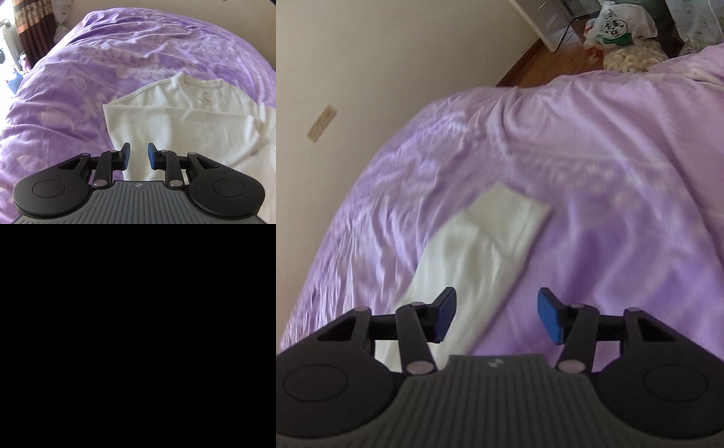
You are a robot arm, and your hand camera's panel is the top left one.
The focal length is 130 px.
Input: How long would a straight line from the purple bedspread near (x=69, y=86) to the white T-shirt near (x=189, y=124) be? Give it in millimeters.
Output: 280 millimeters
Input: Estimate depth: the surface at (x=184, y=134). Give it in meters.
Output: 0.254 meters
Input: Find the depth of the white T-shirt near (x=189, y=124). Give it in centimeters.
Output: 27.0 centimeters
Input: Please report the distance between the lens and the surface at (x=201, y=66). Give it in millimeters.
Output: 369 millimeters
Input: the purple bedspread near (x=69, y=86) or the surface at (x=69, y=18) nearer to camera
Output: the purple bedspread near (x=69, y=86)
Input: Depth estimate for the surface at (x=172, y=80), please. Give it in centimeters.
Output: 31.5 centimeters
